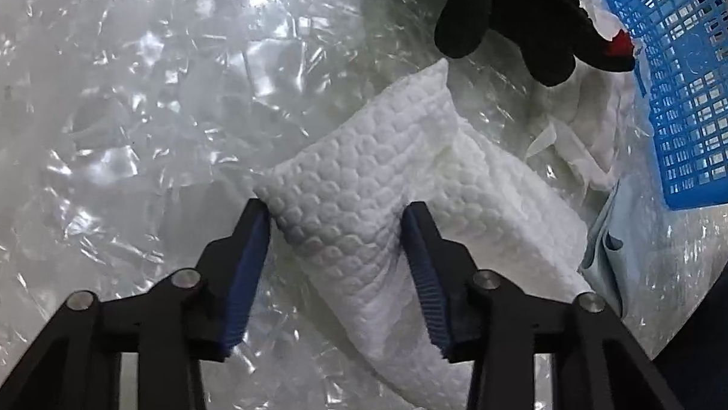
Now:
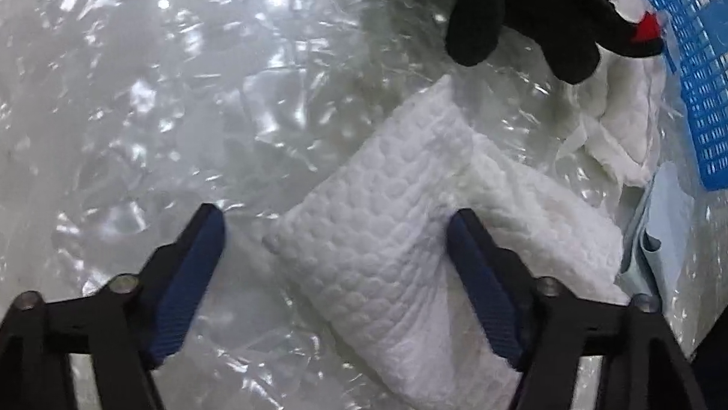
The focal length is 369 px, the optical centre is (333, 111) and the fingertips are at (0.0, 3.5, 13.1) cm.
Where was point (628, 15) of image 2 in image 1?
[603, 33]
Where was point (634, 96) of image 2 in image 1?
[603, 107]
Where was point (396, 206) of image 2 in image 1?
[382, 171]
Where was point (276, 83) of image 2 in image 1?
[279, 51]
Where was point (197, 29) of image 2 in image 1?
out of view
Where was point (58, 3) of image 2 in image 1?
out of view
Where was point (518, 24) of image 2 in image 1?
[502, 28]
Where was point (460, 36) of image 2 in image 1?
[448, 31]
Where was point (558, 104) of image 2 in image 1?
[532, 104]
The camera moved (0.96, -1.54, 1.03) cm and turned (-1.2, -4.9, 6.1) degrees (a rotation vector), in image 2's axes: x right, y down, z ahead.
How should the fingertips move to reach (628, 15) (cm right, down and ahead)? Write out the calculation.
Same point in image 1: (603, 33)
Lens distortion: large, but it has little effect on this depth
With the camera's turn undone = (603, 33) rotated by (1.2, 4.9, -6.1) degrees = (645, -13)
Shift in y = -13 − 15 = -28 px
Pixels from centre = -13 − 111 = -124 px
Depth = (focal length × move down − pixels from centre × move ahead) ÷ shift = (369 × (-1.54) − (-124) × 1.03) ÷ (-28) = (-568.26 − (-127.72)) ÷ (-28) = -440.54 ÷ (-28) = 15.7 cm
Right of the camera ≈ 17.0 cm
Down from the camera ≈ -5.6 cm
Offset = (right, down, depth) − fingertips = (17.0, -5.6, 15.7) − (0.0, 3.5, 13.1) = (17.0, -9.1, 2.6) cm
Would the fingertips close on that exact spot? no
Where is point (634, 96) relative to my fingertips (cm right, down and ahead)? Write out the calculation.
Same point in image 1: (603, 107)
Lens distortion: too large to triangulate
Depth ≈ 15.4 cm
Right of the camera ≈ 16.7 cm
Down from the camera ≈ -0.9 cm
Offset = (right, down, depth) − fingertips = (16.7, -0.9, 15.4) − (0.0, 3.5, 13.1) = (16.7, -4.4, 2.3) cm
Would the fingertips close on that exact spot? no
